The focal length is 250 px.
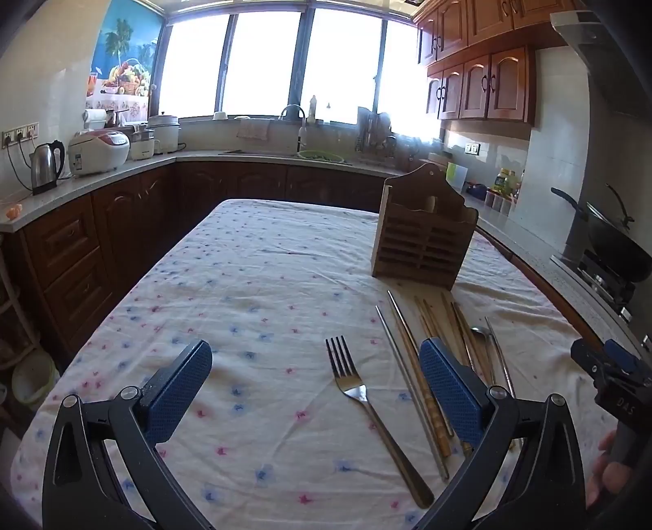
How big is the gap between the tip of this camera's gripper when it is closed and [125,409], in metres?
0.098

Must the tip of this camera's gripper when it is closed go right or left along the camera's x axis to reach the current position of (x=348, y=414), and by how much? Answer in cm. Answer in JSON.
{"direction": "right", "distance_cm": 2.7}

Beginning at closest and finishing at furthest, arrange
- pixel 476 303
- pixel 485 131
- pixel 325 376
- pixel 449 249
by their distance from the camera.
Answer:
pixel 325 376, pixel 476 303, pixel 449 249, pixel 485 131

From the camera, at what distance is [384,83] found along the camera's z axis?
1.634m

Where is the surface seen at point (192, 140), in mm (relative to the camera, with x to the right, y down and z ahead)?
(-1021, -1073, 1741)

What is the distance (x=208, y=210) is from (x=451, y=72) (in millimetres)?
1790

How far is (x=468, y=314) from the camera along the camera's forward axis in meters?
0.268

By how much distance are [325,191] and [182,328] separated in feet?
4.073

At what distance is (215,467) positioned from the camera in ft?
0.419

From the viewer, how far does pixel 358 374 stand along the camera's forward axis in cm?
20.8

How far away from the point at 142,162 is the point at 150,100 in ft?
4.078

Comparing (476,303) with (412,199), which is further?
(412,199)

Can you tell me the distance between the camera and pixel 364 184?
135.0 centimetres

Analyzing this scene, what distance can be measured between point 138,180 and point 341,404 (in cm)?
124.4

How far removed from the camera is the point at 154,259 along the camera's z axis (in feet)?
3.584

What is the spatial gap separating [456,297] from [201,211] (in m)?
1.494

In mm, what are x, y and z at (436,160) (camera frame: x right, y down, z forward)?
(874, -764, 1522)

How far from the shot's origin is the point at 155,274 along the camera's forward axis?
37.6 centimetres

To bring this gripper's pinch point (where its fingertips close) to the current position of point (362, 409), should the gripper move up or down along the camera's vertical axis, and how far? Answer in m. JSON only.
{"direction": "down", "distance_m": 0.078}

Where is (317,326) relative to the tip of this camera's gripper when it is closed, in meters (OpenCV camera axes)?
(0.004, 0.029, 0.140)

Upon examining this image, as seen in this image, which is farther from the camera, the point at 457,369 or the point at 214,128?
the point at 214,128

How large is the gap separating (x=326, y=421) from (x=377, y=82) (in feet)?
7.423

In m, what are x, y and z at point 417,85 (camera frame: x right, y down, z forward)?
(0.863, -1.514, 1.558)

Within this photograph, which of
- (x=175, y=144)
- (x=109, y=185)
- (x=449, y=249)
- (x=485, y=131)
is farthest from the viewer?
(x=175, y=144)

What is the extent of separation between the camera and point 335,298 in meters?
0.316

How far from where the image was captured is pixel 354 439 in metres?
0.153

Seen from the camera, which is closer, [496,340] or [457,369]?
[457,369]
